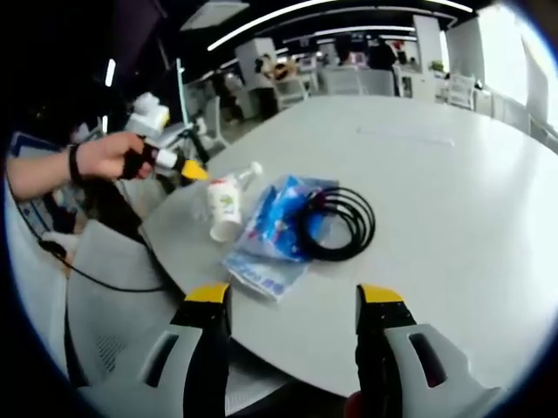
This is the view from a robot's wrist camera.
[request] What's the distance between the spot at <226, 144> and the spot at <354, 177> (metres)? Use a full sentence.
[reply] The real-world distance between the spot at <226, 144> and the spot at <354, 177> is approximately 1.418 m.
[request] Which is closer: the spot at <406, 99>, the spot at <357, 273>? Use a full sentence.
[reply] Comparing how far the spot at <406, 99> and the spot at <357, 273> are from the camera, the nearer is the spot at <357, 273>.
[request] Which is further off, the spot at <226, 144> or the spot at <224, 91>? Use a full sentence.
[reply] Of the spot at <226, 144> and the spot at <224, 91>, the more distant from the viewpoint is the spot at <224, 91>.
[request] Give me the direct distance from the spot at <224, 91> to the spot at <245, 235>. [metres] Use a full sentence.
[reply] Between the spot at <224, 91> and the spot at <245, 235>, the distance is 4.522 m.
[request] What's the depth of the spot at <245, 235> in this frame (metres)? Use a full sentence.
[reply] From the viewpoint of this photo, the spot at <245, 235> is 0.274 m away.
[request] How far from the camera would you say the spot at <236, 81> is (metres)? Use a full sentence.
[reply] The z-distance from the camera to the spot at <236, 81> is 3.459 m.
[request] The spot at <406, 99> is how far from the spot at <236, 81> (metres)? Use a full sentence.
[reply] In the real scene, the spot at <236, 81> and the spot at <406, 99> are separated by 3.999 m, point to point.
